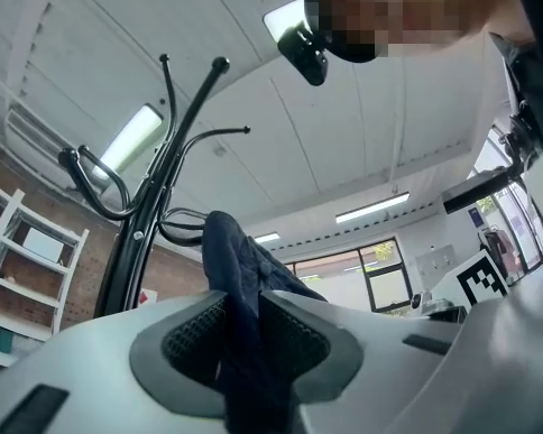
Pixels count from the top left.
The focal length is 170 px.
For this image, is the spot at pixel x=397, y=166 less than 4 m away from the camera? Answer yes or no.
yes
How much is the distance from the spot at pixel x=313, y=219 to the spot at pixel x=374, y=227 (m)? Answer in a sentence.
It's about 1.8 m.
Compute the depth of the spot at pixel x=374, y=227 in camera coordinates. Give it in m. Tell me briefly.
Approximately 3.9 m.
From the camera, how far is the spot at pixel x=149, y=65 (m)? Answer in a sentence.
It's 0.9 m away.
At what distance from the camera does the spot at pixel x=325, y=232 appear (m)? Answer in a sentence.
It's 4.0 m away.
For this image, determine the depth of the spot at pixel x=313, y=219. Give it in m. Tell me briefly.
Maybe 3.4 m.
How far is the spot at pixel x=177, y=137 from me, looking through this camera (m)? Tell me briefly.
Maybe 0.2 m.
